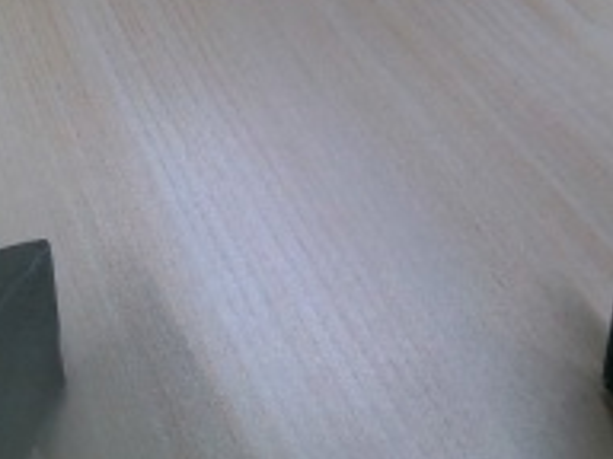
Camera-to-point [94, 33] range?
I'd say 13.5 cm.

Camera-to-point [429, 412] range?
I'd say 10.1 cm.

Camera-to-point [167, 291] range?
I'd say 10.9 cm.

